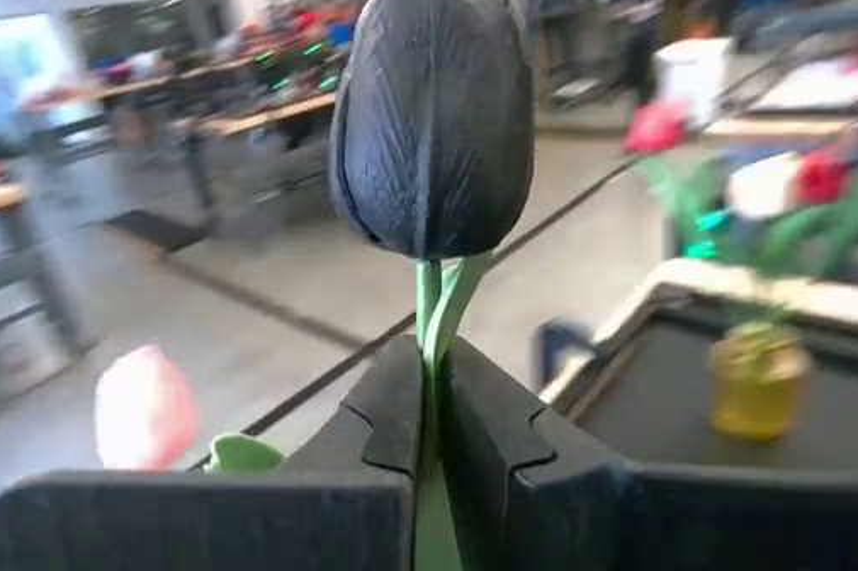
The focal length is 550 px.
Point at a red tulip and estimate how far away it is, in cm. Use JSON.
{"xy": [656, 130], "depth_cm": 51.2}
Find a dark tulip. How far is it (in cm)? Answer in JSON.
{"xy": [434, 113], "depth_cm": 8.4}
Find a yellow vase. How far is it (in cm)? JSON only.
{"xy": [758, 357], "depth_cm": 50.9}
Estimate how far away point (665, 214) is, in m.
3.068
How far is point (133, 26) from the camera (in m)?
4.688
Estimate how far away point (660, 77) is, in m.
3.961
